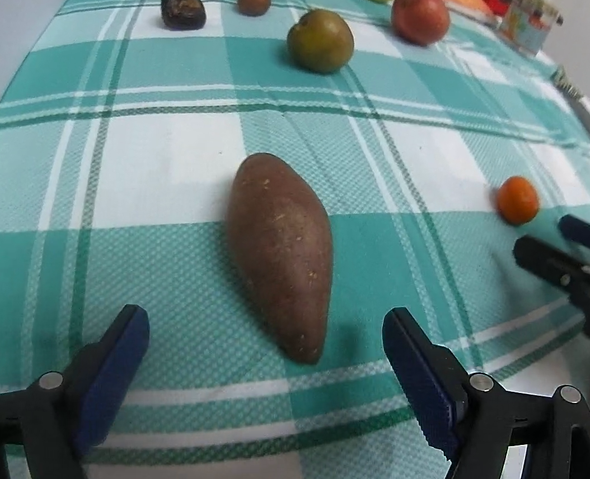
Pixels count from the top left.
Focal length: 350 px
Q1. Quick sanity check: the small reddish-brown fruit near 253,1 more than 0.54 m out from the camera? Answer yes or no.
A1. no

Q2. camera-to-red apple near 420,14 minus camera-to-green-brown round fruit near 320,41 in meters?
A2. 0.072 m

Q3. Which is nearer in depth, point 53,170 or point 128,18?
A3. point 53,170

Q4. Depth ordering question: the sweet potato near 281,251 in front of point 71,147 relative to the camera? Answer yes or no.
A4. yes

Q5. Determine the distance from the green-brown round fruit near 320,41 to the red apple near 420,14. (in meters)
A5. 0.161 m

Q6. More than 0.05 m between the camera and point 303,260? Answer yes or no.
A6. yes

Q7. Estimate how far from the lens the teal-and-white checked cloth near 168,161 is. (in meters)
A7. 0.163 m

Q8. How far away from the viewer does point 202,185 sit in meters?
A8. 0.160 m

